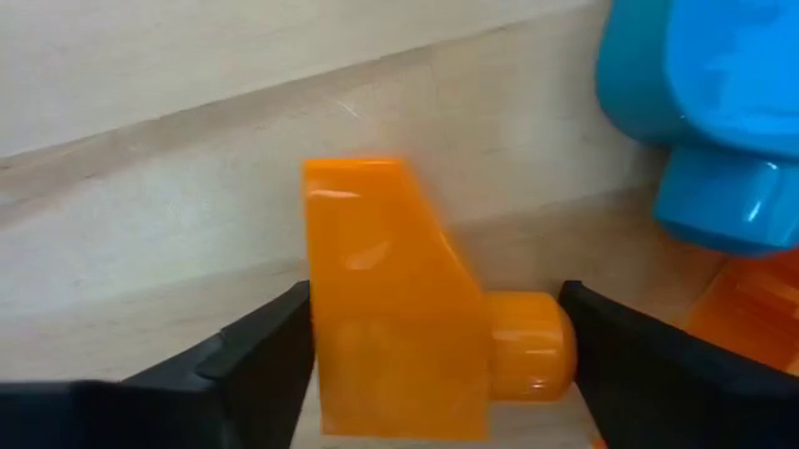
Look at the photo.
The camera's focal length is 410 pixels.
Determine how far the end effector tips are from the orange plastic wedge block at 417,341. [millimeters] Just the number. 23
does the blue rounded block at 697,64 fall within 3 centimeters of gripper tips No
